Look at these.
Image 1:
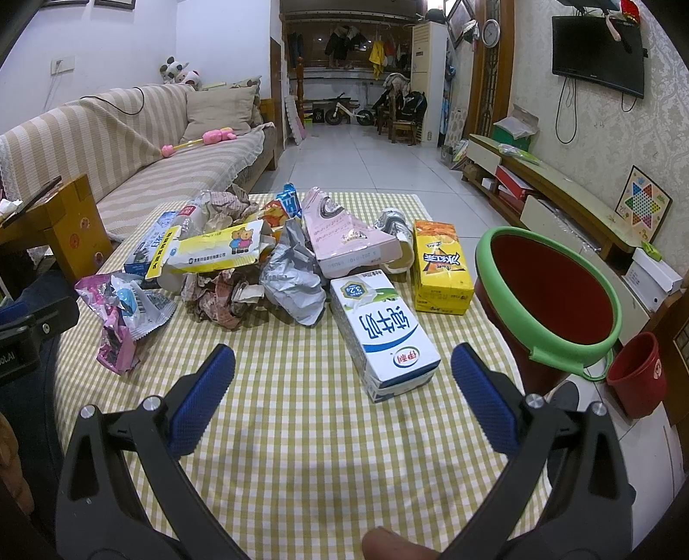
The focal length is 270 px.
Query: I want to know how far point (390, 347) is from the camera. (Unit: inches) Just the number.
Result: 7.1
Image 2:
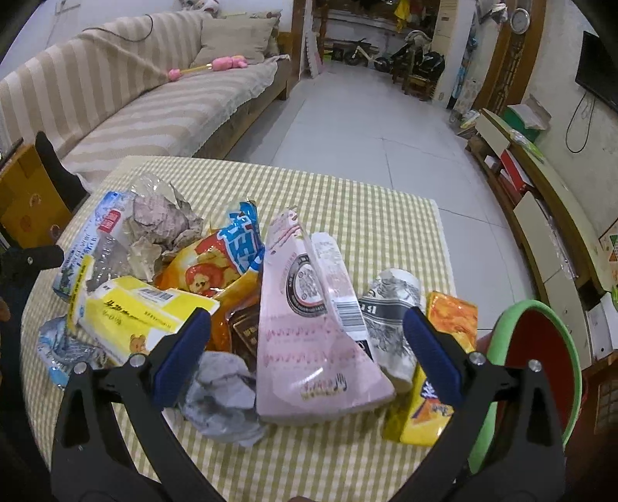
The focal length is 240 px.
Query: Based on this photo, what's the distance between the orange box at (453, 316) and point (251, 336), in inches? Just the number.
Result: 6.3
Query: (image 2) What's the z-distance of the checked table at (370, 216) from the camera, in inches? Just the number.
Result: 10.8
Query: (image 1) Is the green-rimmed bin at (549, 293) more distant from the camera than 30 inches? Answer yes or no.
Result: no
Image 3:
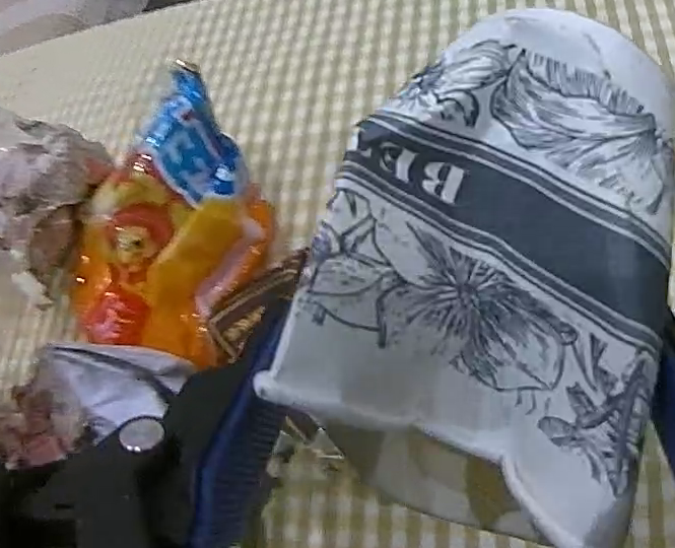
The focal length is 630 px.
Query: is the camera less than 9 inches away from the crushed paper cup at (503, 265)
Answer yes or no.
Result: yes
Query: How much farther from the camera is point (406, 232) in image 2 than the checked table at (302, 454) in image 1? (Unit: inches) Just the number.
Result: 4.6
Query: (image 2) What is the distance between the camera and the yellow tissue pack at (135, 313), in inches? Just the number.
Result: 4.4
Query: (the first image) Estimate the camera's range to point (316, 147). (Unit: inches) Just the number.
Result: 98.5
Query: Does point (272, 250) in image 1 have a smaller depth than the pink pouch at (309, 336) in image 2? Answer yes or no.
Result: no
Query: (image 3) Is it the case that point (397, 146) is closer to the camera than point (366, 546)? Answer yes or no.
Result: yes
